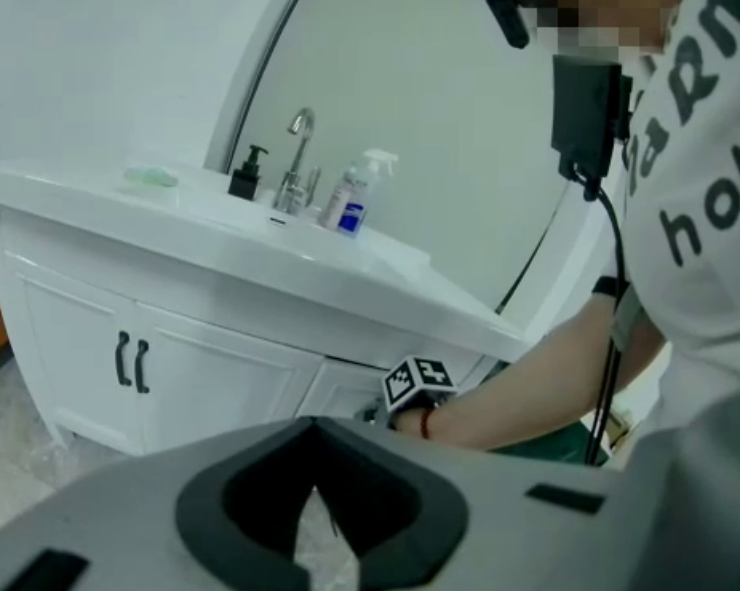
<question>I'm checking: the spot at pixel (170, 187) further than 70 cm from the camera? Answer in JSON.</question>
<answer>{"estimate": false}</answer>
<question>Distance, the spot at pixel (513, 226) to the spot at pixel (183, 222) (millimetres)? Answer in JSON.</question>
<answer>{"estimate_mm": 1421}</answer>
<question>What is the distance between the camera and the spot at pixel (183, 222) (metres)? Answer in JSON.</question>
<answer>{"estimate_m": 0.188}</answer>
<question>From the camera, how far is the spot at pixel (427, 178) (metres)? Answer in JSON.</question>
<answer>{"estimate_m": 0.964}</answer>
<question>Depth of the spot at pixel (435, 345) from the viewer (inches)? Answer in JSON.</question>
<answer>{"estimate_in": 15.8}</answer>
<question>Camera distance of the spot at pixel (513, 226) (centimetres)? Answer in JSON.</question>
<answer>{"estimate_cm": 120.8}</answer>
